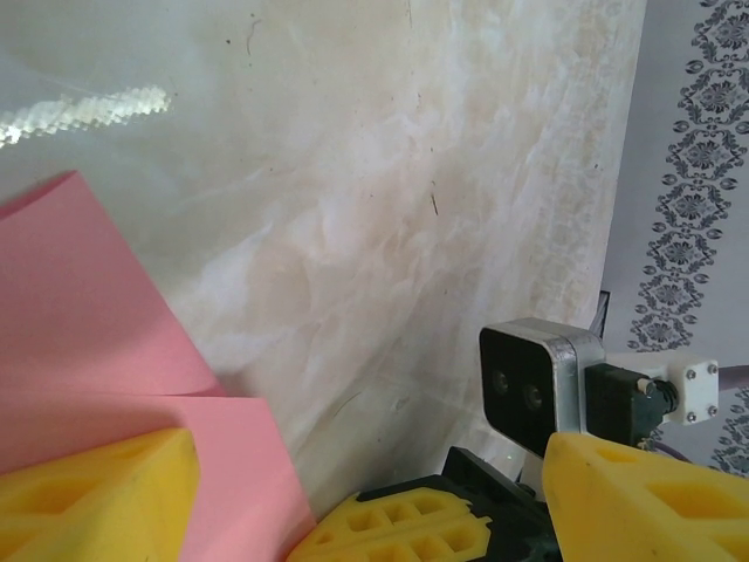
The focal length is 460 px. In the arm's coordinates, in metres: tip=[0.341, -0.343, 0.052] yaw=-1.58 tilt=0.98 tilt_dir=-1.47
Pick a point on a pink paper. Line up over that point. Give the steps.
Pink paper: at (87, 324)
Going straight down, the gripper lands at: (251, 396)
Offset right in the picture ~ -0.032 m
Offset up in the picture ~ 0.032 m
Picture right, in the arm's axes = (cos(yaw), sin(yaw)) = (cos(-1.58), sin(-1.58)) = (-0.009, -1.000)
Picture up, in the arm's axes = (-sin(yaw), cos(yaw)) = (1.000, -0.009)
Move = offset right * picture right + offset up * picture up = -0.032 * (-0.009, -1.000) + 0.032 * (1.000, -0.009) = (0.032, 0.032) m
New position = tip + move = (0.341, -0.343) + (0.032, 0.032) = (0.373, -0.311) m
Distance to move = sqrt(0.032**2 + 0.032**2) = 0.045 m
Already lined up (within 0.02 m)? 0.045 >= 0.02, so no
